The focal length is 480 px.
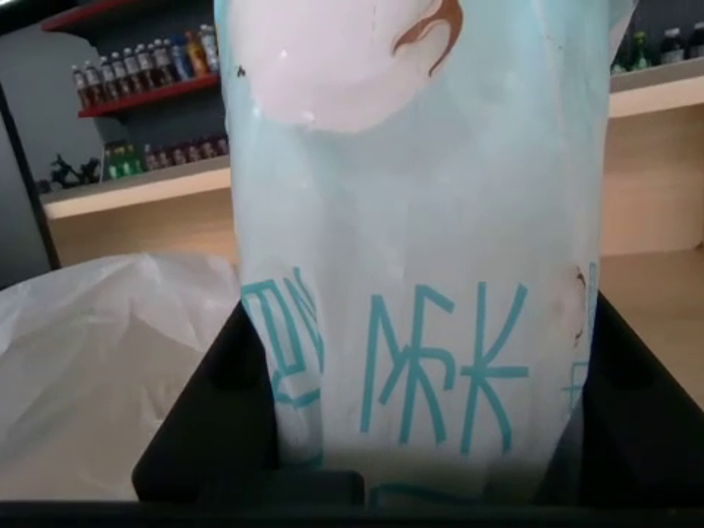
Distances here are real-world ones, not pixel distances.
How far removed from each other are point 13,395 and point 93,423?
6.7 cm

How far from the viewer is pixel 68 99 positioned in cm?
248.1

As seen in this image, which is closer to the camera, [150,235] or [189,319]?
[189,319]

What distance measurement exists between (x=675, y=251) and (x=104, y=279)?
513 millimetres

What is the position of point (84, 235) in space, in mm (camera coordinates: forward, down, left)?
(693, -40, 373)

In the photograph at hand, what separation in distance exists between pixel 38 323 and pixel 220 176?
0.206 metres

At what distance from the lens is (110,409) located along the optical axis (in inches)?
15.51

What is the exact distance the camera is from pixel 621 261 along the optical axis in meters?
0.477

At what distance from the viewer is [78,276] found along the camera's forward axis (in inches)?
13.57

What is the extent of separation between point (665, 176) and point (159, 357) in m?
0.486

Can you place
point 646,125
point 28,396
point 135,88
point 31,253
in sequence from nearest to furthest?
point 28,396 < point 646,125 < point 31,253 < point 135,88

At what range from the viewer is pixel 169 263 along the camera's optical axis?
14.88 inches

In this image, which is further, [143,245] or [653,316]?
[143,245]

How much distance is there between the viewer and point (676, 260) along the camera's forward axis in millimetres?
450

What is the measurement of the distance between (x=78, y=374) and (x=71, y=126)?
2.620 m

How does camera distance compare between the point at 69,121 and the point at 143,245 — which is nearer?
the point at 143,245

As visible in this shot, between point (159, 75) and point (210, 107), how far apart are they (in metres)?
0.284

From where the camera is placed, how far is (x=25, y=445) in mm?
341

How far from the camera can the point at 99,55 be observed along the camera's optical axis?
234.3 centimetres

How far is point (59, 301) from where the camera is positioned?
338mm

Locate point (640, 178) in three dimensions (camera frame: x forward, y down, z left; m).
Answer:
(0.447, -0.083, -0.277)

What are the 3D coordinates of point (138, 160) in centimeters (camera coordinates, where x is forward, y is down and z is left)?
(251.2, -52.6, 108.4)

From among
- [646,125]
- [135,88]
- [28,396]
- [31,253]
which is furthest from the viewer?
[135,88]
